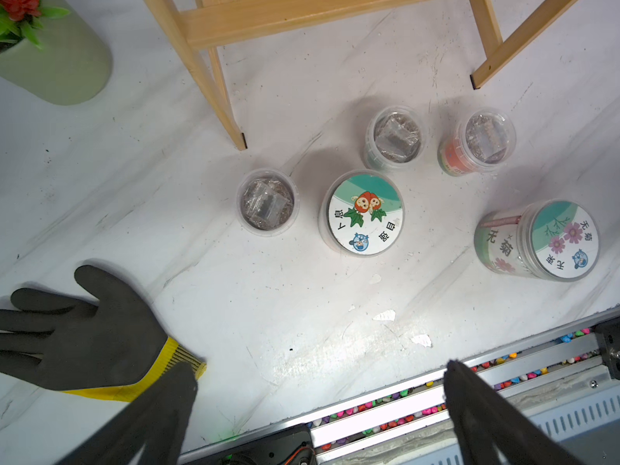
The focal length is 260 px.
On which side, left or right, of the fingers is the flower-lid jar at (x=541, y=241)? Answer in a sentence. The flower-lid jar at (x=541, y=241) is positioned to the gripper's right.
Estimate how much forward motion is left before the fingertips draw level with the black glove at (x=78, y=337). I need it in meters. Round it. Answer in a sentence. The axial distance from the jaws to the black glove at (x=78, y=337) is 0.14m.
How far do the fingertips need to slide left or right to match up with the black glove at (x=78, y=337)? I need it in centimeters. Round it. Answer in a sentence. The side-to-side move that centers the gripper on the black glove at (x=78, y=337) is 27cm left.
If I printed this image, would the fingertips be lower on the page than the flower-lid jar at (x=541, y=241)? Yes.
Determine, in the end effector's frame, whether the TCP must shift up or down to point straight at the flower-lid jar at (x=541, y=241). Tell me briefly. Go down.
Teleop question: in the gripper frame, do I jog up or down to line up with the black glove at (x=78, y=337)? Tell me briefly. The gripper should go down.
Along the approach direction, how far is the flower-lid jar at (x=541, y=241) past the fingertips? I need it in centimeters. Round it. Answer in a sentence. Along the tool axis, the flower-lid jar at (x=541, y=241) sits beyond the tool tip by 18cm.
